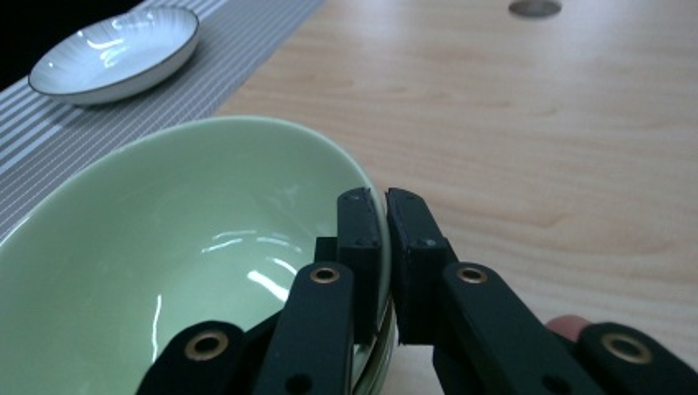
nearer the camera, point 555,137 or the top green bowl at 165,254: top green bowl at 165,254
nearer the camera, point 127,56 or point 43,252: point 43,252
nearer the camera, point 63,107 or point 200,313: point 200,313
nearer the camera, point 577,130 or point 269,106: point 577,130
